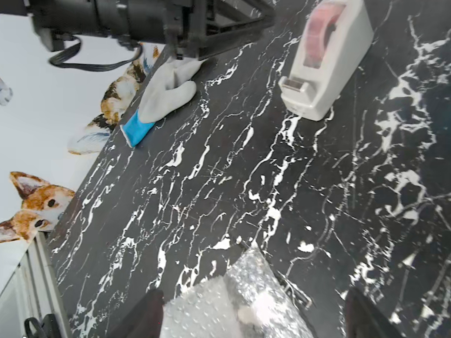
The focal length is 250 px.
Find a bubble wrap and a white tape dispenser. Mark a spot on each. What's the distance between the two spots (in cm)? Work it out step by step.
Bubble wrap: pixel (236, 330), depth ≈ 22.7 cm
White tape dispenser: pixel (337, 39), depth ≈ 25.0 cm
Gap across the image ≈ 27.7 cm
Depth gap = 25.0 - 22.7 = 2.3 cm
Straight-line distance = √(gap across the image² + depth gap²) = √(27.7² + 2.3²) = 27.8 cm
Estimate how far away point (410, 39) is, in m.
0.258
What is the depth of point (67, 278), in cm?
42.8
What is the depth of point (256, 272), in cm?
24.8
